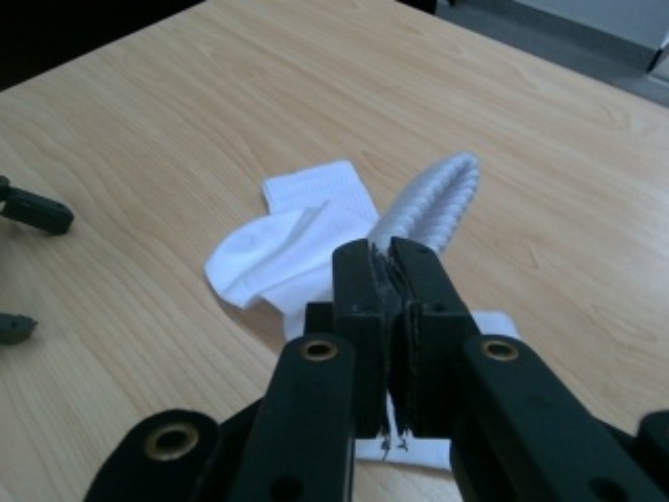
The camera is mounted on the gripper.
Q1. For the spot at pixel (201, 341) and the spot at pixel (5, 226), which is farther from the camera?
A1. The spot at pixel (5, 226)

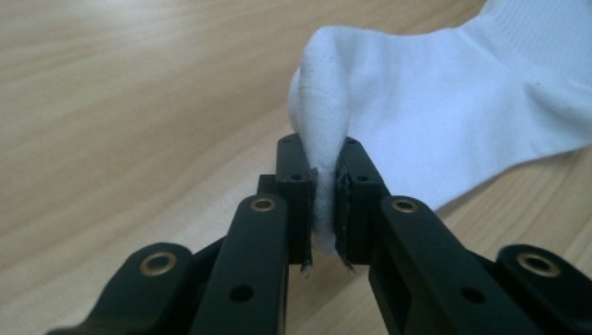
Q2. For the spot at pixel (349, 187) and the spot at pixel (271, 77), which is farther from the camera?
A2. The spot at pixel (271, 77)

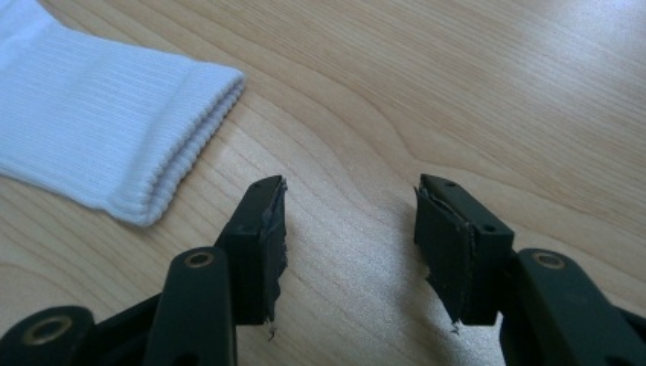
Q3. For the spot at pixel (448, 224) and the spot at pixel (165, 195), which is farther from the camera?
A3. The spot at pixel (165, 195)

